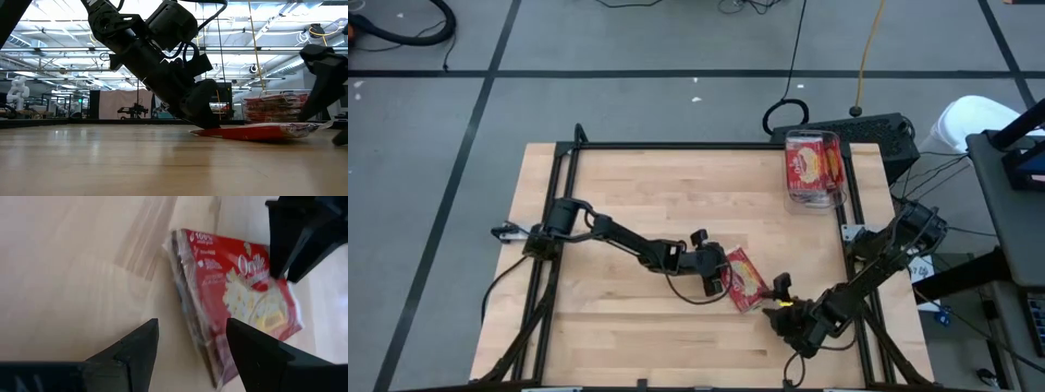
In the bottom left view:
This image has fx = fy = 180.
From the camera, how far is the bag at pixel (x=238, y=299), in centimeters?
roughly 14.6 cm

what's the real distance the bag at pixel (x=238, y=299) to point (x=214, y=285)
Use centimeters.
roughly 2.9 cm

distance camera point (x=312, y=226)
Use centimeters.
roughly 16.4 cm

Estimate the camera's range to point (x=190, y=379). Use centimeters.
roughly 11.9 cm

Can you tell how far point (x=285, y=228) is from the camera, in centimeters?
roughly 16.8 cm

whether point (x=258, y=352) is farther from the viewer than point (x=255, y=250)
nope

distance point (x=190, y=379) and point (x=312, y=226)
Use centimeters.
roughly 17.6 cm

